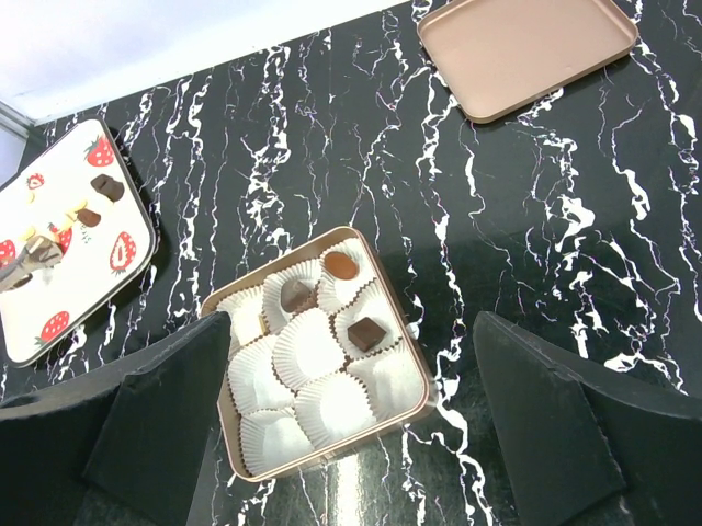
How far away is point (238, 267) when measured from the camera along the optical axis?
507 mm

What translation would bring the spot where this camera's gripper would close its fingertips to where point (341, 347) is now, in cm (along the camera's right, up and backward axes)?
(-1.1, -5.5, -25.0)

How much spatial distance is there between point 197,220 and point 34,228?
313 millimetres

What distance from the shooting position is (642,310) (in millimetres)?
353

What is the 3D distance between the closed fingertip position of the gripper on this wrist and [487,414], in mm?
266

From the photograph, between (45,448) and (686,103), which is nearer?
(45,448)

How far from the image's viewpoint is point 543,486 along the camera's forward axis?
0.311 ft

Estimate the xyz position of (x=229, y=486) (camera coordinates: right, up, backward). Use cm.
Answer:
(-12.3, -21.4, -41.8)

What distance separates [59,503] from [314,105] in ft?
1.809

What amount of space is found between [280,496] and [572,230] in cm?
36.7

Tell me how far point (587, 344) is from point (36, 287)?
70.1 centimetres

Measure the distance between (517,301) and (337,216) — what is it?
0.698ft

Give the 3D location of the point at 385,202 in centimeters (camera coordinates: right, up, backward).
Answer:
(3.3, 7.2, -47.2)

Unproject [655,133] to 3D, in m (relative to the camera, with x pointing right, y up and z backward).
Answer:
(0.283, 0.127, -0.400)

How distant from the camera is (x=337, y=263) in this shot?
43.7cm

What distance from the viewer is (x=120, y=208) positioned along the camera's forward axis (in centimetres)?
60.5

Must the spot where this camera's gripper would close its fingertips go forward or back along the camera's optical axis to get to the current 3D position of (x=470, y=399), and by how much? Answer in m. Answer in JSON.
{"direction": "forward", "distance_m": 0.224}

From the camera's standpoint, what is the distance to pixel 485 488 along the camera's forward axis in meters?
0.346

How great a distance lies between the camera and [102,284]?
566mm

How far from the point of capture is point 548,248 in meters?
0.396

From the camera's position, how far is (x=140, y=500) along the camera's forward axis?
8.8 cm

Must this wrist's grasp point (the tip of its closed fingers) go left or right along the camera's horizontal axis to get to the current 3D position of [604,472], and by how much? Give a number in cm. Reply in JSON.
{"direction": "right", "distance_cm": 4.4}

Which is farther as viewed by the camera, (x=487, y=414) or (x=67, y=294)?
(x=67, y=294)

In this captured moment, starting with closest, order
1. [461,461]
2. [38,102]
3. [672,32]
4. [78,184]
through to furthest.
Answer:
[461,461]
[672,32]
[78,184]
[38,102]

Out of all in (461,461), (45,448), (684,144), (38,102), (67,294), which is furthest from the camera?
(38,102)

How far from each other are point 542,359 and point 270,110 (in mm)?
563

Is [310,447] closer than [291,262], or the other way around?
[310,447]
